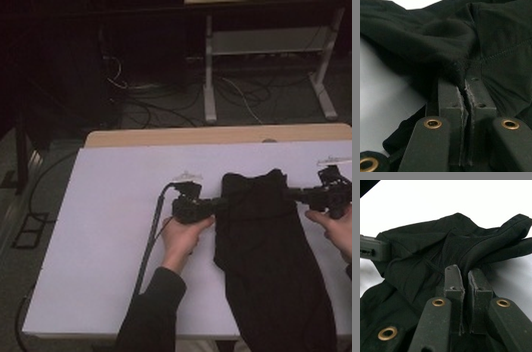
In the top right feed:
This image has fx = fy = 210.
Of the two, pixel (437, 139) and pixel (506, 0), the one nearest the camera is pixel (437, 139).
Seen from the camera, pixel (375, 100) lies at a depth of 14 centimetres.
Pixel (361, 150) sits 12 centimetres from the camera.
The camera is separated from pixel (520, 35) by 17 centimetres.
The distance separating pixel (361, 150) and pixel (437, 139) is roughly 7 centimetres.
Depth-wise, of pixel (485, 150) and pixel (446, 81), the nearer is pixel (485, 150).
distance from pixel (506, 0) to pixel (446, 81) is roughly 13 centimetres
